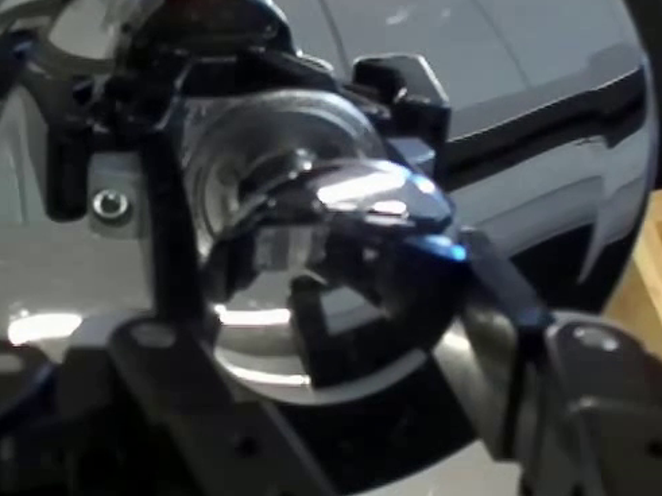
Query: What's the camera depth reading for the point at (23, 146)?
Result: around 16.4 centimetres
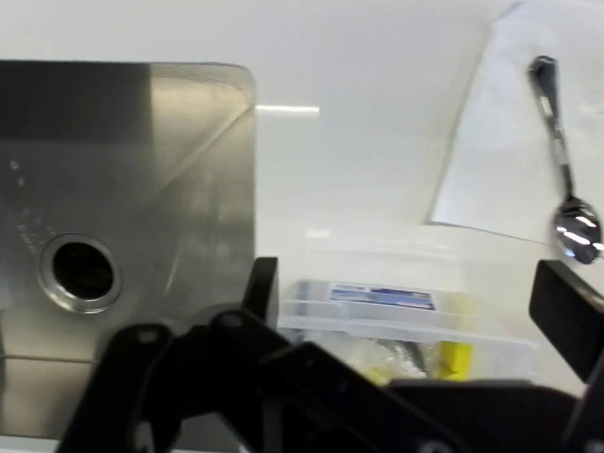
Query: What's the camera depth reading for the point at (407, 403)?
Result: around 8.0 centimetres
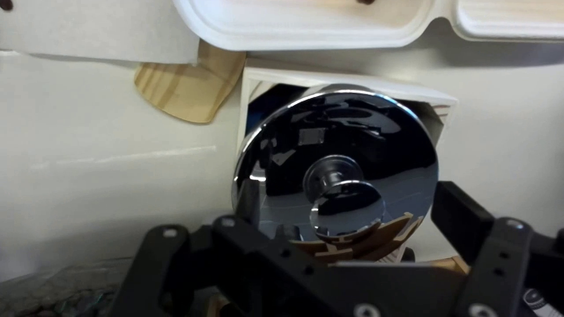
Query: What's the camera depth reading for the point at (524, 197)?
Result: around 30.8 centimetres
